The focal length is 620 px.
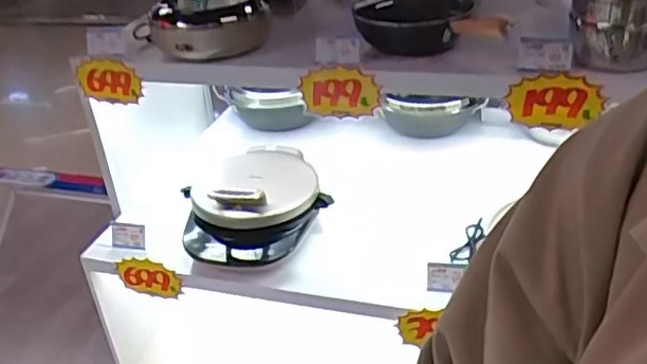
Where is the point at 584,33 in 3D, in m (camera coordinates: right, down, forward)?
(0.487, -0.277, 1.153)

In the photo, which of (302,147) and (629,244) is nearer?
(629,244)

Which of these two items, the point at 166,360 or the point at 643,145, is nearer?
the point at 643,145

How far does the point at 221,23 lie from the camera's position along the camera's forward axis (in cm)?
133.5

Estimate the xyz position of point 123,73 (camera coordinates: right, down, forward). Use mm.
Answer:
(-456, -247, 1393)

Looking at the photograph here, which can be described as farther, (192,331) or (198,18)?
(192,331)

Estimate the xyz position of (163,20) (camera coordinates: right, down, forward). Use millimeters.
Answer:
(-350, -353, 1339)

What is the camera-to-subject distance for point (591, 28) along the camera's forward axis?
3.725ft

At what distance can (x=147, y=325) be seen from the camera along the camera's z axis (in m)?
1.513

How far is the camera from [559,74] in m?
1.145

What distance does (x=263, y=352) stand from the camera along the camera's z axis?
58.13 inches

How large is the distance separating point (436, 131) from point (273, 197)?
59.4cm

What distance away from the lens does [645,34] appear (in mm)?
1096

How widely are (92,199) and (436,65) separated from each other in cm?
177.5

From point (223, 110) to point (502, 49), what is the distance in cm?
104.8

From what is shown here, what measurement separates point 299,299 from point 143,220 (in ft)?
3.706

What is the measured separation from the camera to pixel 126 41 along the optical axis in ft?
4.741

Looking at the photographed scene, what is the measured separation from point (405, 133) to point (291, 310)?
601 mm

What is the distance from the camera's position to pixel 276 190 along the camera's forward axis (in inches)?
55.63

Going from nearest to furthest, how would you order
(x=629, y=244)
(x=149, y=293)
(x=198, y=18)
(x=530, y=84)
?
(x=629, y=244) < (x=530, y=84) < (x=198, y=18) < (x=149, y=293)

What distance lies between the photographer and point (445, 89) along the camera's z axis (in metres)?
1.242

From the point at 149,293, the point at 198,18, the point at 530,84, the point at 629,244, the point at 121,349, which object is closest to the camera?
the point at 629,244

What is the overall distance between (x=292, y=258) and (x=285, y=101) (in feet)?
2.049
